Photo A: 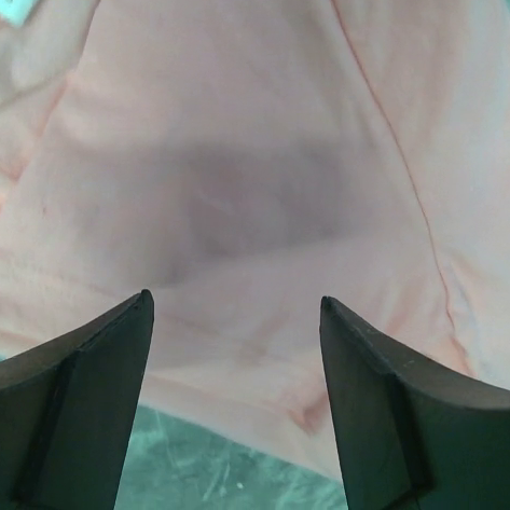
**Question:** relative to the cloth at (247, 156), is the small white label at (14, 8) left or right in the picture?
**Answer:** Left

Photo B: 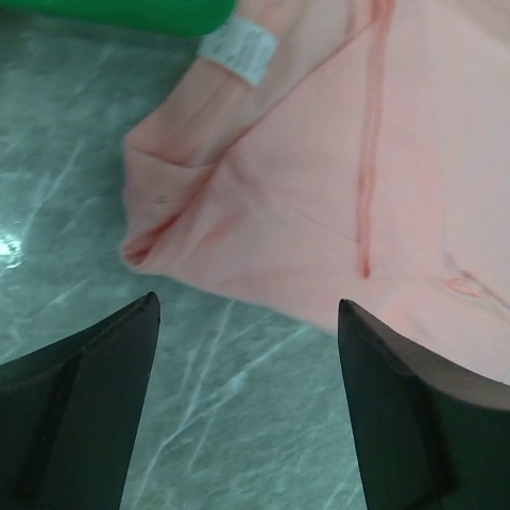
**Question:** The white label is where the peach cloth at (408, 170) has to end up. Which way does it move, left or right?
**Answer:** Left

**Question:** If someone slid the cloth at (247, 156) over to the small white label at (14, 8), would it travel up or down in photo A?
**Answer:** Up

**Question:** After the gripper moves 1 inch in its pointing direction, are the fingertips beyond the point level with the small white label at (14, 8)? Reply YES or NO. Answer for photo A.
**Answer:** NO

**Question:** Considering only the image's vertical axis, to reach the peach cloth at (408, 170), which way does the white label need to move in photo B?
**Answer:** Down

